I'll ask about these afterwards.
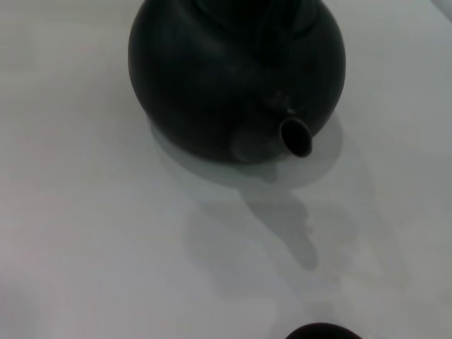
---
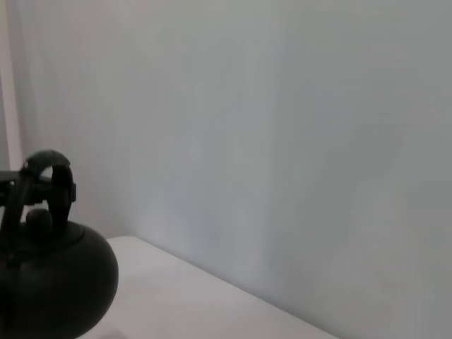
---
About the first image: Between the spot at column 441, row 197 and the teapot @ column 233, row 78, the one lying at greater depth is the spot at column 441, row 197.
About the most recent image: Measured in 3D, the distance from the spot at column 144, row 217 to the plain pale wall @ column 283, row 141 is 38 cm.
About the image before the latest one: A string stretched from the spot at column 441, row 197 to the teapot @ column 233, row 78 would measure 17 cm.
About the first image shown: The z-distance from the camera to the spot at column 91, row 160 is 25 cm.
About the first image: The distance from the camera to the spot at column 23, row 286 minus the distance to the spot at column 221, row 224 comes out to -4 cm.
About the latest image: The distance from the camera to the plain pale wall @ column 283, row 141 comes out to 54 cm.
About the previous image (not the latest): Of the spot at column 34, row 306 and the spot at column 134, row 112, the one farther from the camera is the spot at column 134, row 112.
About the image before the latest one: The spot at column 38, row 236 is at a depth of 21 cm.
